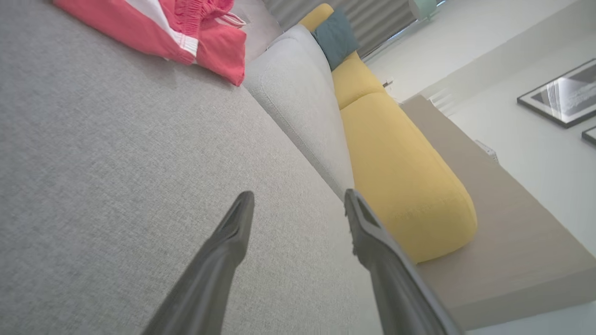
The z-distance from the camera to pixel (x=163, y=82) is 24 cm.
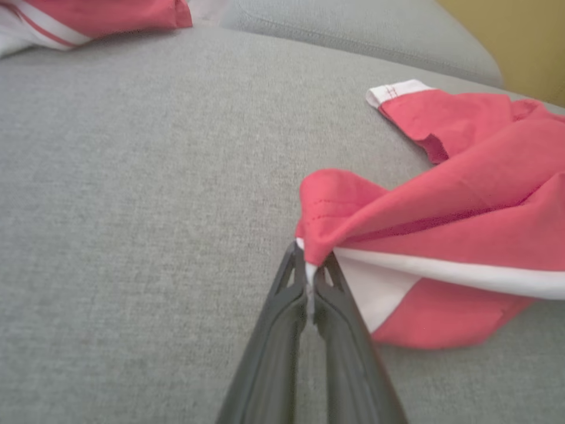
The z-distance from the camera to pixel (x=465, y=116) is 21 cm.
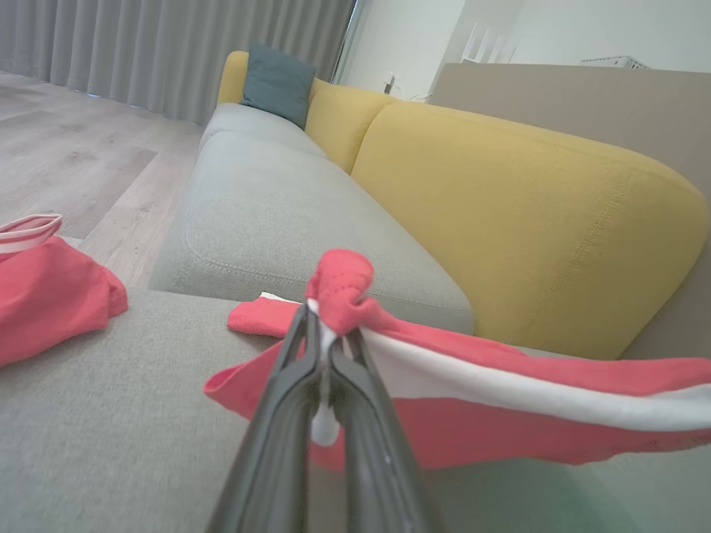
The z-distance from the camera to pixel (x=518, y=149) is 79 cm.
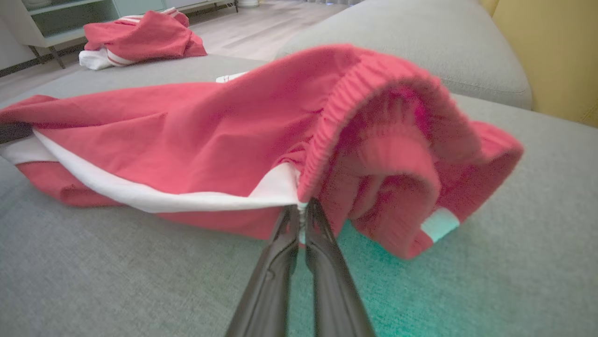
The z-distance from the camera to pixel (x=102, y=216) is 15 cm.
